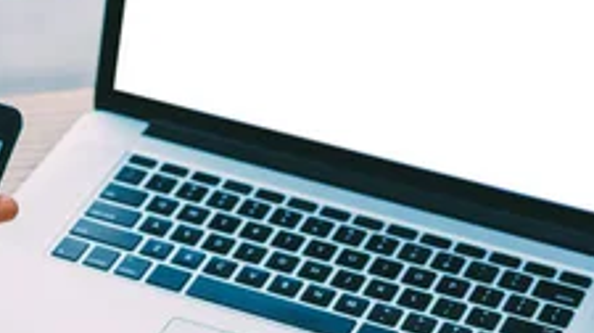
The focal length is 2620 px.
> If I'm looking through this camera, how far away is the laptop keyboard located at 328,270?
1.2 m
